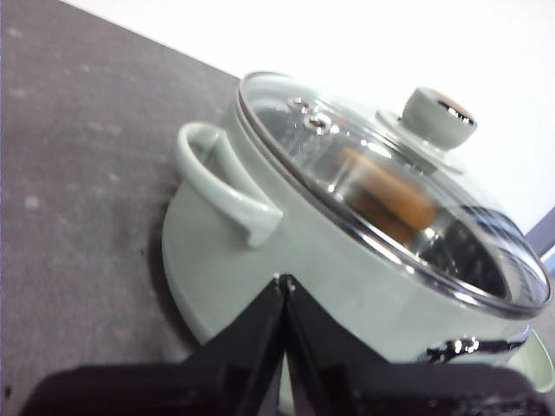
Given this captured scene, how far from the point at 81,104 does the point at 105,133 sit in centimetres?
4.9

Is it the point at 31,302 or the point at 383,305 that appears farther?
the point at 31,302

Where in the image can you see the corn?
(386, 185)

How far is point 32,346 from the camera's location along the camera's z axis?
20.3 centimetres

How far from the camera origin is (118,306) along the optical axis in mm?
247

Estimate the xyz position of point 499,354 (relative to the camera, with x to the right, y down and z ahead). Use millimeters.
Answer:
(111, 75, 203)

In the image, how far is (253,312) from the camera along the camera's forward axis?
10.1cm

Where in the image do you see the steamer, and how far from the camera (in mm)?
(303, 260), 183 mm

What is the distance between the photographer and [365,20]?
80.1 cm

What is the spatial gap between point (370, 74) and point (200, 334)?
788 millimetres

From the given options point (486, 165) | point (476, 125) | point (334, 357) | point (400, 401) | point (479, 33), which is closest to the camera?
point (400, 401)

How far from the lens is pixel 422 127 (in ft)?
0.803

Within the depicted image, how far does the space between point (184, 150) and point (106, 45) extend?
47.8 centimetres

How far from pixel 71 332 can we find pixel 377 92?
2.733 ft

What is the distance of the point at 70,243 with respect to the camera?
0.265 metres

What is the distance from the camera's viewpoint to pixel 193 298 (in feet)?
0.746

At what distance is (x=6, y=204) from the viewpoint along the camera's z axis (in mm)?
262

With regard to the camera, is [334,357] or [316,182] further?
[316,182]

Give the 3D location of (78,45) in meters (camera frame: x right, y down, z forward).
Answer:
(-0.267, -0.212, 0.514)
